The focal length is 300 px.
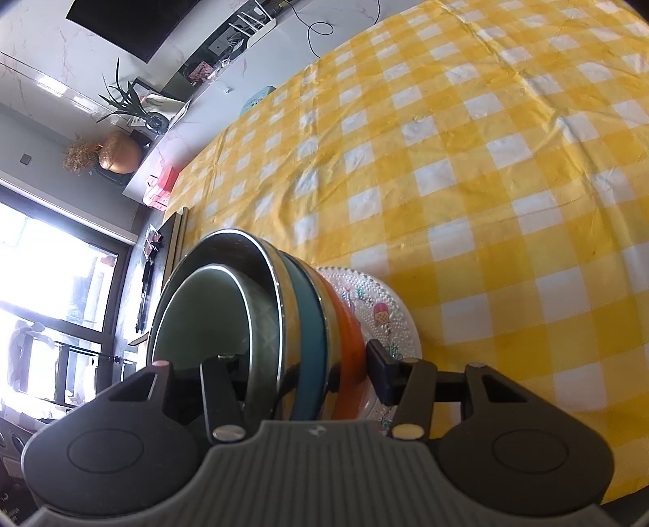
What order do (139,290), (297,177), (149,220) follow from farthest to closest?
(149,220)
(139,290)
(297,177)

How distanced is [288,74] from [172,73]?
80.5 centimetres

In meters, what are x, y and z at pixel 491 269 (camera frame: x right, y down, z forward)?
(0.107, -0.002, 0.167)

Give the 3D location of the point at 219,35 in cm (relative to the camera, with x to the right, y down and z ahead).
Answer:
(-56.2, -133.7, 124.9)

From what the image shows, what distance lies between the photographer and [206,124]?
1557 mm

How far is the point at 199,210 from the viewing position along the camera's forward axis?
46.1cm

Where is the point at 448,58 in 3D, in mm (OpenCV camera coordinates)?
(136, -227, 241)

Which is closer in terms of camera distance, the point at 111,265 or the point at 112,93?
the point at 112,93

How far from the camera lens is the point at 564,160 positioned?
14.8 centimetres

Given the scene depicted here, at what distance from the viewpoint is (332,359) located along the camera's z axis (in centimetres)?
11.0

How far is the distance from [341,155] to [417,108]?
9.1 cm

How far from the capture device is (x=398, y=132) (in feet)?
0.820

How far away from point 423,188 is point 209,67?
185.3 centimetres

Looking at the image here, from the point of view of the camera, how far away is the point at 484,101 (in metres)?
0.201

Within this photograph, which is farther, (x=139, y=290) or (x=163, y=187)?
(x=163, y=187)

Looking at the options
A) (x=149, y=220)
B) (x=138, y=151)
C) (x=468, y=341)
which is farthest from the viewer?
(x=149, y=220)

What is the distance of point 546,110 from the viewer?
0.161 m

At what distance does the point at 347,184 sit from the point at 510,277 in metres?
0.167

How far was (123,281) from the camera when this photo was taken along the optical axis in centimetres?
221.4

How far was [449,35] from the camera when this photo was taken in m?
0.248

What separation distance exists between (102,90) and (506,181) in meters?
2.294

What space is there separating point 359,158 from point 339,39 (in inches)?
52.11

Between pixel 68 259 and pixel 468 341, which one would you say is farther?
pixel 68 259
